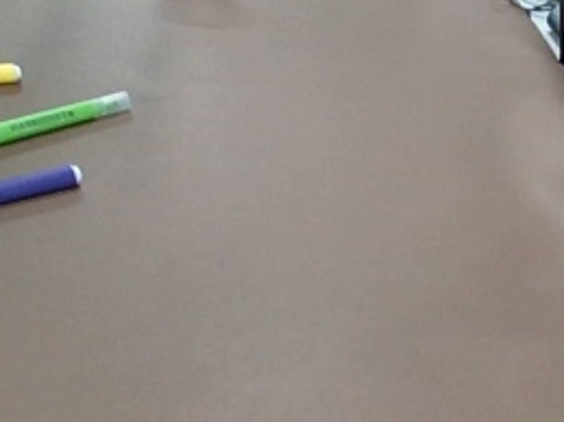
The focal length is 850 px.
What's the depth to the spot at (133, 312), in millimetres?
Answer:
545 mm
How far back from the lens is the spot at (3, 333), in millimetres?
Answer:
521 mm
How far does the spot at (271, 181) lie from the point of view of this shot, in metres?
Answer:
0.697 m
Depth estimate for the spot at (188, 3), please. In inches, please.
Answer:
40.6 in
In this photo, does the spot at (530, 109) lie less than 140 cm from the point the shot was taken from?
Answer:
yes
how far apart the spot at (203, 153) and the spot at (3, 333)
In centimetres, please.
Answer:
25.8 cm
